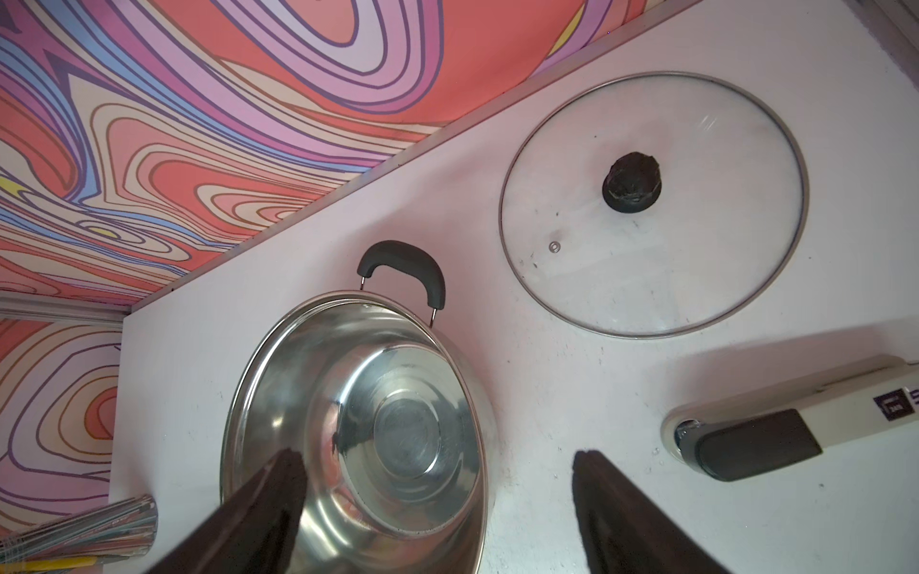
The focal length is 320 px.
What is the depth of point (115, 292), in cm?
62.4
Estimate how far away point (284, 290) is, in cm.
48.4
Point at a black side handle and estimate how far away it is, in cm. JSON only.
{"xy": [394, 254], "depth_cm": 26.1}
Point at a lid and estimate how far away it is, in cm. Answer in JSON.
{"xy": [655, 192], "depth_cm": 27.4}
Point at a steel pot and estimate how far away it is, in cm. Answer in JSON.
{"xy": [359, 389], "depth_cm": 38.8}
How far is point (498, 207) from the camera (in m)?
0.373
